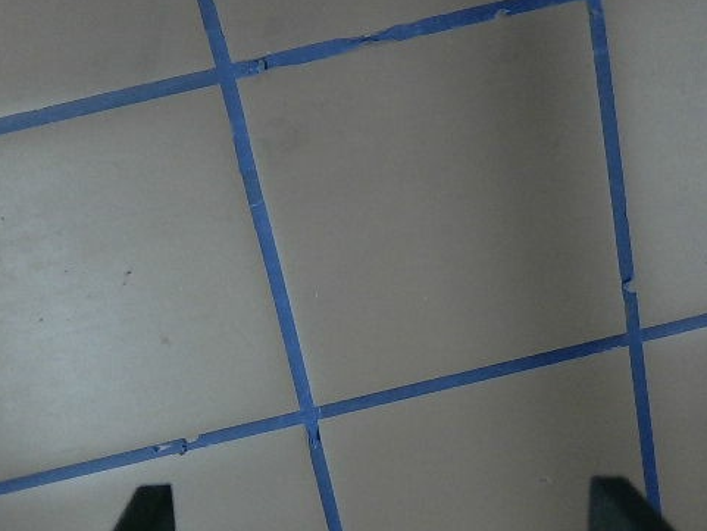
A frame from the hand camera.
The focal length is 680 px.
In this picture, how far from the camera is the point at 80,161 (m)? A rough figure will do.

0.43 m

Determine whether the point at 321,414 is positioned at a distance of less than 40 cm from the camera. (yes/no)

no

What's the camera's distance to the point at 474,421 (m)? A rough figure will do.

0.51 m

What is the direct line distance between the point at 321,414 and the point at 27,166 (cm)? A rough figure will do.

26 cm

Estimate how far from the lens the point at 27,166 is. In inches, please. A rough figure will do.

17 in

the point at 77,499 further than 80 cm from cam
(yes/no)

no

